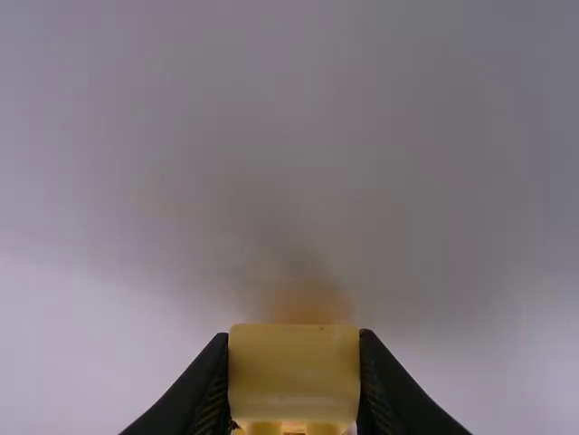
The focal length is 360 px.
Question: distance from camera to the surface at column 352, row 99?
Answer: 2.7 inches

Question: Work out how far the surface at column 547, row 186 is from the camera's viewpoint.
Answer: 2.8 inches

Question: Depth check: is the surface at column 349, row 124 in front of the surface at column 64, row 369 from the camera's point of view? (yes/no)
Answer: Yes

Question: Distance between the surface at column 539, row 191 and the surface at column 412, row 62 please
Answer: 1.5 inches

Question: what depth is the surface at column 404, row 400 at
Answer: 2.3 inches

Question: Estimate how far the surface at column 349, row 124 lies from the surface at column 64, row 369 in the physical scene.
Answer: 8.1 inches

